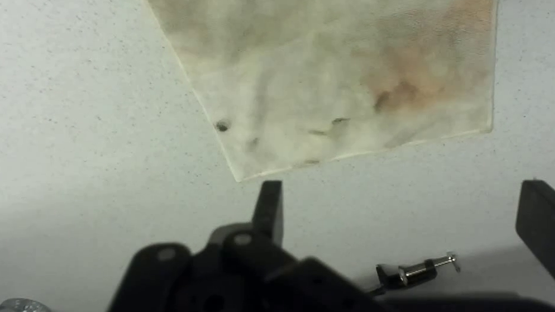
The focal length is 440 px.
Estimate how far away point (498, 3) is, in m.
0.379
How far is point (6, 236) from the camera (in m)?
0.579
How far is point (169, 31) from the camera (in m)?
0.387
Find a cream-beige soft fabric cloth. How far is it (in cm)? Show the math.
Location: (326, 17)
Edges: (175, 51), (493, 51)
Apparent size = 493 − 175 = 318 px
Actual size ≈ 29.6 cm
Depth = focal length × actual size / apparent size = 440 × 29.6 / 318 = 41.0 cm
